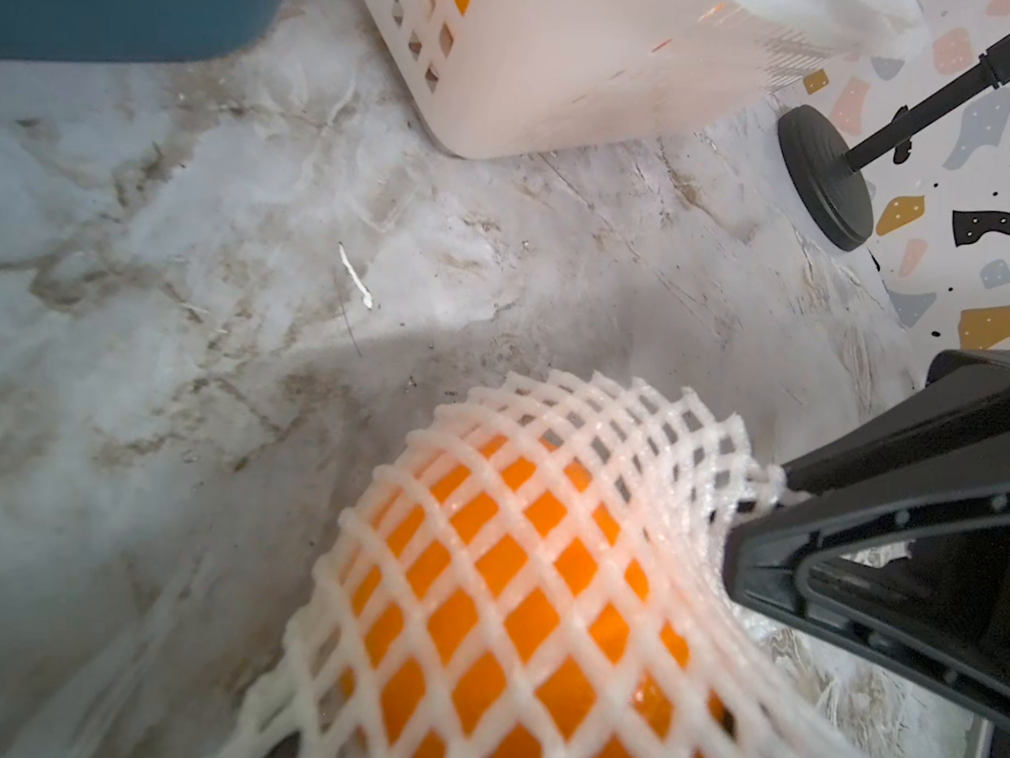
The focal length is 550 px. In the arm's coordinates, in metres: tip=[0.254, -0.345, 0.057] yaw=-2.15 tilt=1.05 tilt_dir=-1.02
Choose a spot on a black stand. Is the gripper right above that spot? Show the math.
Black stand: at (823, 164)
Where the gripper would land: (403, 721)
Error right in the image: about 0.296 m
Error up in the image: about 0.338 m
Image right, in the arm's axes = (cos(yaw), sin(yaw)) = (cos(-2.15), sin(-2.15)) = (-0.547, -0.837)
Image up, in the arm's axes = (-sin(yaw), cos(yaw)) = (0.837, -0.547)
Move = error right * image right + error up * image up = 0.296 * (-0.547, -0.837) + 0.338 * (0.837, -0.547) = (0.121, -0.433) m
Target = tip + move = (0.254, -0.345) + (0.121, -0.433) = (0.375, -0.778) m
Length of the move = sqrt(0.121^2 + (-0.433)^2) = 0.450 m
Lined up (within 0.02 m)? 0.450 >= 0.02, so no
